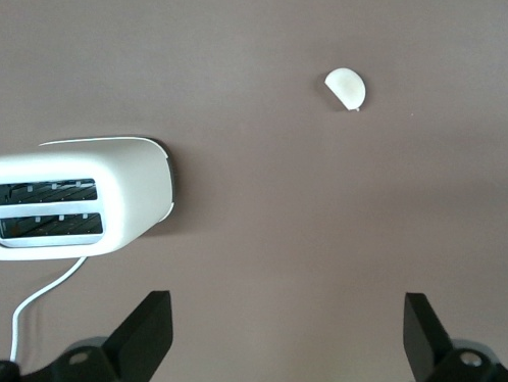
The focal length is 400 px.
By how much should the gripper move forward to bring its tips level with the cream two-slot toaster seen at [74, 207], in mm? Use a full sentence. The axial distance from the jaws to the cream two-slot toaster seen at [74, 207] is 309 millimeters.
